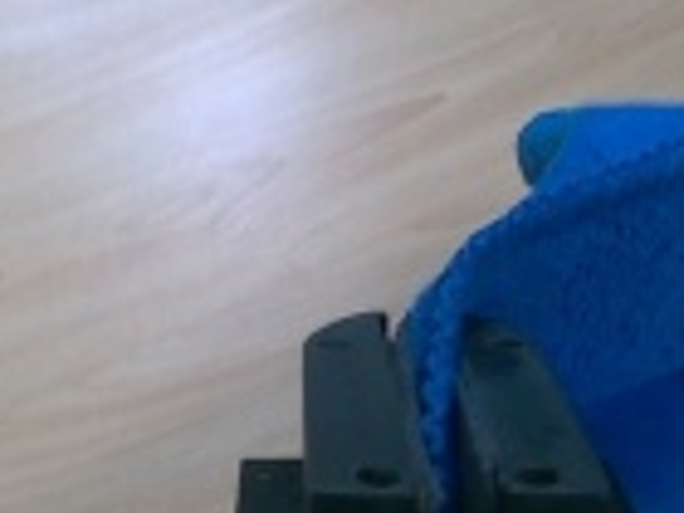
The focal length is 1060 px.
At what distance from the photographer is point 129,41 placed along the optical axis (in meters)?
0.398

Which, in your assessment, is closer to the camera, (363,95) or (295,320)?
(295,320)

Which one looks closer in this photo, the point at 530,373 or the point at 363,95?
the point at 530,373

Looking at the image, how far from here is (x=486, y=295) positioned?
0.127 meters

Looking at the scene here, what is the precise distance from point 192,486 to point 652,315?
0.486 ft

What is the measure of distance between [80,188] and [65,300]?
50 mm

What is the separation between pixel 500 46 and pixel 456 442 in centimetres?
34.1

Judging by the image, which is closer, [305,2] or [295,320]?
[295,320]

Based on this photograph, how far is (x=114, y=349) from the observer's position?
284 millimetres

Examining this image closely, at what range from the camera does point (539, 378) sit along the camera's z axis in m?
0.096

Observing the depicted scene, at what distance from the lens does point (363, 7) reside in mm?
431

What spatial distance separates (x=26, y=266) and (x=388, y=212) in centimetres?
11.1

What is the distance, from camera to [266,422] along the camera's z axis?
0.885ft

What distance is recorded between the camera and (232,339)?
0.290 m

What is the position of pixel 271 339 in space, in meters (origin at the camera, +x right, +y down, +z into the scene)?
(-0.020, 0.023, 0.292)

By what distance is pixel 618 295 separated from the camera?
13.3cm

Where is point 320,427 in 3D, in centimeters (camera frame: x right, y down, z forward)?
(-0.2, 1.4, 8.8)

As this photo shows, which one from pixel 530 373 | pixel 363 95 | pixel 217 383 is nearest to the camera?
pixel 530 373

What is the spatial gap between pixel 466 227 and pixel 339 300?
5.4cm

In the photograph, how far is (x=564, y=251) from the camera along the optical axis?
12.8 centimetres

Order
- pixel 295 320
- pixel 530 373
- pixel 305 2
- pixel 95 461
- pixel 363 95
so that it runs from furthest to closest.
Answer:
pixel 305 2, pixel 363 95, pixel 295 320, pixel 95 461, pixel 530 373

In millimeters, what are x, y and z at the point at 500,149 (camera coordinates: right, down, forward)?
(54, -36, 368)
